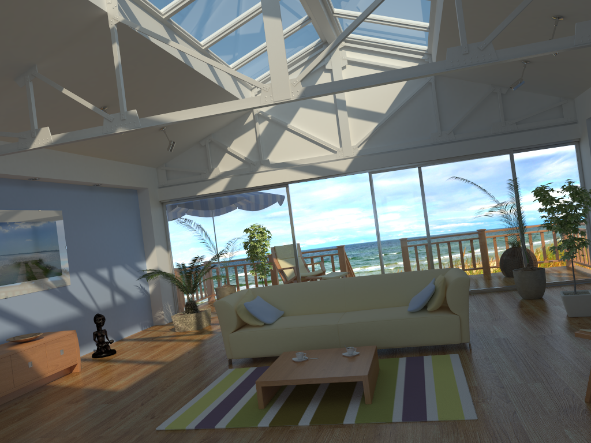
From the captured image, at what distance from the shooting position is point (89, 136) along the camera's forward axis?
4351 millimetres

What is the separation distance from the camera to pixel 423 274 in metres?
5.29

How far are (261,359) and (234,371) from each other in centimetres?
45

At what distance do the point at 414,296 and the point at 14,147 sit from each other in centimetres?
388

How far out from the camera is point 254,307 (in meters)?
5.07

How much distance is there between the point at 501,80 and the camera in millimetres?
7026

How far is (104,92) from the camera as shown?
17.9 feet

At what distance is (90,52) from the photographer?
470 cm

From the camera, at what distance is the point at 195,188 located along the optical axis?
8.33 m

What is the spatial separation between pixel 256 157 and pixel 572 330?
5.12m

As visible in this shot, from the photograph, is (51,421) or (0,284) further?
(0,284)

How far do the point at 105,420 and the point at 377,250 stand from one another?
1111cm

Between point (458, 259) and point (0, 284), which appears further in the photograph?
point (458, 259)

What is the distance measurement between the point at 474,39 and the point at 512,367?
145 inches

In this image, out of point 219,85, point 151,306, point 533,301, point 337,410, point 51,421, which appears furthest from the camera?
point 151,306

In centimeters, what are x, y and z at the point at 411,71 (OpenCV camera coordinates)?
(84, -109, 373)

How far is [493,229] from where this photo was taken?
7.36 meters

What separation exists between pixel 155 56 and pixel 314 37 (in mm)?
3071

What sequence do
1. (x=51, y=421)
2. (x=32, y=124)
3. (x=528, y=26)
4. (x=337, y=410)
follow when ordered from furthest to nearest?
1. (x=528, y=26)
2. (x=32, y=124)
3. (x=51, y=421)
4. (x=337, y=410)

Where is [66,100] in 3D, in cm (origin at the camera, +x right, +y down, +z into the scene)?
(-234, -124, 524)

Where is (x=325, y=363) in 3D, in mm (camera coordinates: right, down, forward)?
(225, 1074, 3879)

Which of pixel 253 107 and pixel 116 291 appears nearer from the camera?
pixel 253 107

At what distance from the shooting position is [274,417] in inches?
135
